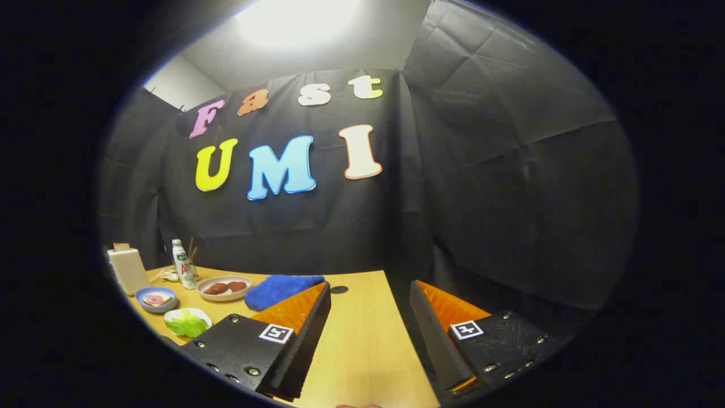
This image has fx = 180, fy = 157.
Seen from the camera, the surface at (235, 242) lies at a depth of 53 cm.
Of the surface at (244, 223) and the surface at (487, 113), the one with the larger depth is the surface at (244, 223).
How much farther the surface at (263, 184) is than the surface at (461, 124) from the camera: 10 cm.
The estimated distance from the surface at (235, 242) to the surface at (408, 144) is 75 cm.
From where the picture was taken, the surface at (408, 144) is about 59 cm away.
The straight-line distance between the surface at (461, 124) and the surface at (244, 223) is 82 cm.
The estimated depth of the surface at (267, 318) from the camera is 7 cm.
